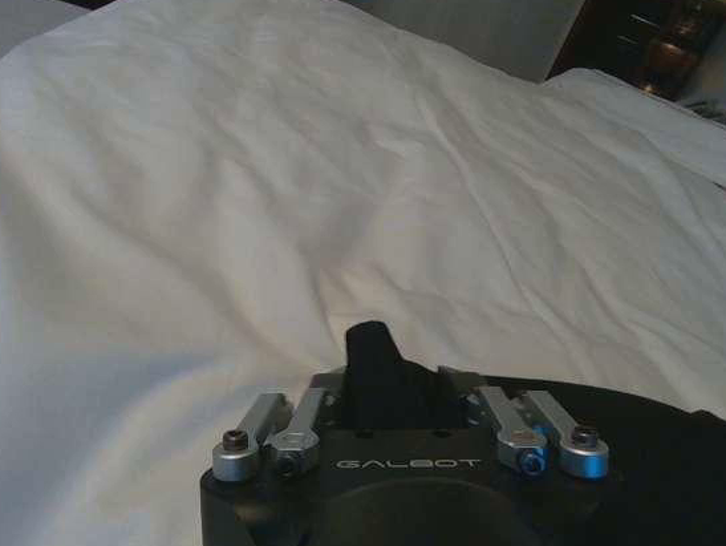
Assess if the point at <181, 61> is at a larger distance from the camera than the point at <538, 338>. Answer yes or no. Yes
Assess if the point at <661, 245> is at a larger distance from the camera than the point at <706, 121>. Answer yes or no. No
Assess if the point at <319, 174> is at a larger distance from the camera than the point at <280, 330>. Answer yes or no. Yes
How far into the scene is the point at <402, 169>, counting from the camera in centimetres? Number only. 45.3
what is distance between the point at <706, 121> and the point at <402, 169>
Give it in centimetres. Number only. 101.6
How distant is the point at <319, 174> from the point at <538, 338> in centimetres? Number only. 19.1
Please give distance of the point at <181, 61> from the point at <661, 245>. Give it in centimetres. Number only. 51.4
